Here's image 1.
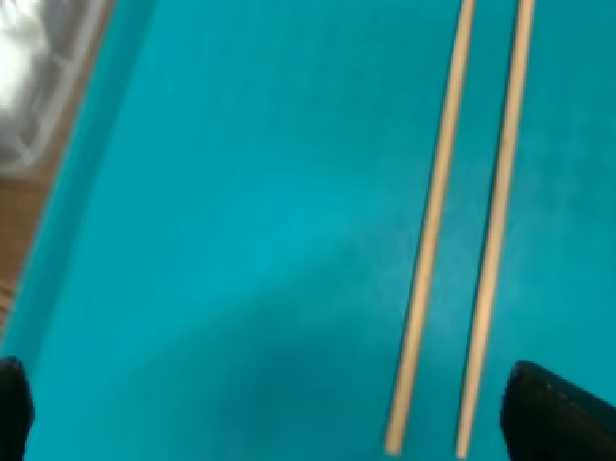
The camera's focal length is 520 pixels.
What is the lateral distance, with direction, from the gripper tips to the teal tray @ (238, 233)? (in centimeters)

left: 1.4 cm

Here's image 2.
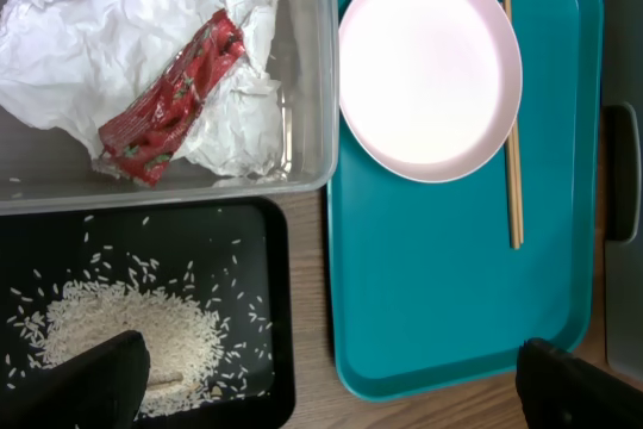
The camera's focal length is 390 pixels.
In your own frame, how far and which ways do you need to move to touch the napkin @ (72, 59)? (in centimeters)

left: 17.4 cm, up: 5.3 cm, forward: 20.3 cm

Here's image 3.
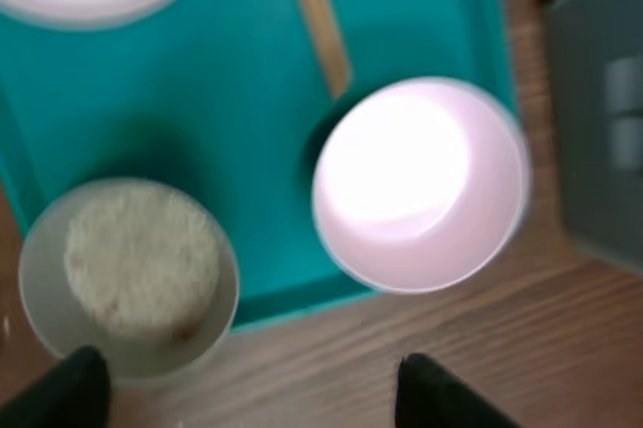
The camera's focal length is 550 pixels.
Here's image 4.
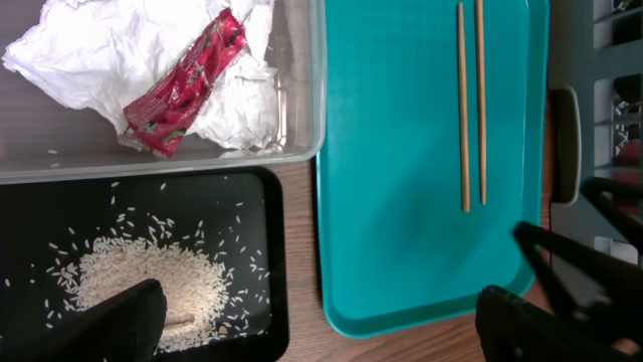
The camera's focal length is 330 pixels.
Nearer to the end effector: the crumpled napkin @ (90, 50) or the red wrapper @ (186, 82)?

the red wrapper

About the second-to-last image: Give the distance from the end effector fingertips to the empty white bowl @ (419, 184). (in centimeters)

about 26.5 cm

